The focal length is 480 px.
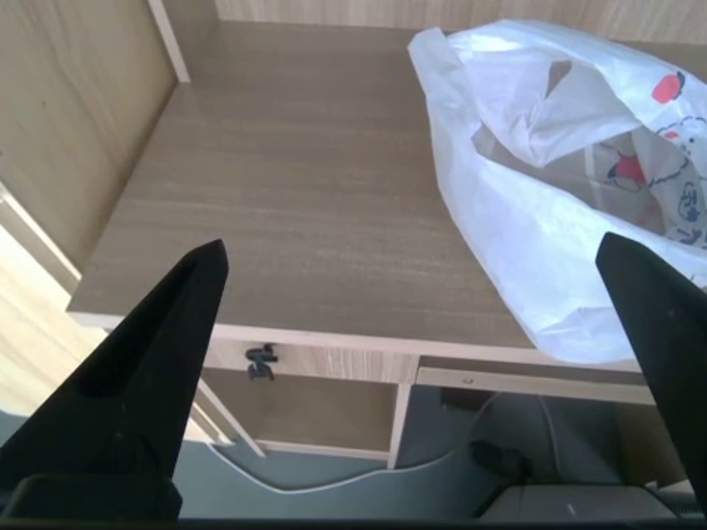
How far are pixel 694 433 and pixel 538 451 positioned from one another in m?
1.031

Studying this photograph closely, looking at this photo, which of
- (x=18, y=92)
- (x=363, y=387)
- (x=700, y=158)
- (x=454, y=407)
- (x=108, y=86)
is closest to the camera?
(x=18, y=92)

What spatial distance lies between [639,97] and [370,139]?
0.258 metres

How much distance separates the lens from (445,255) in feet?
1.462

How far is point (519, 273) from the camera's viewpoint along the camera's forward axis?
322 millimetres

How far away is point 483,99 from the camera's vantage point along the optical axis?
1.472 feet

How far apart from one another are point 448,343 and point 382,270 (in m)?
0.089

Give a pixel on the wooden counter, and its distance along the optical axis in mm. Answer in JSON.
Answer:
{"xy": [307, 192], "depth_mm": 490}

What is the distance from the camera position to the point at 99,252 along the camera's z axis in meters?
0.448

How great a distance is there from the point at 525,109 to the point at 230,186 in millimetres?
296

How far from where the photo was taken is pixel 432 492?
96.0 centimetres

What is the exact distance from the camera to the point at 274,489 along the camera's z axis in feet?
3.182

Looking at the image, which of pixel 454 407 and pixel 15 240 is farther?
pixel 454 407

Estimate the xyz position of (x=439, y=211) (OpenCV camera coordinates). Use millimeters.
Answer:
(83, -52, 476)

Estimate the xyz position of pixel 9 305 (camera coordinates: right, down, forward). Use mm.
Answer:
(-364, 43, 517)

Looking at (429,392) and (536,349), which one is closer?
(536,349)

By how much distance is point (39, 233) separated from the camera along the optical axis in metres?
0.421

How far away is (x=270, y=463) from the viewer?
3.281 feet
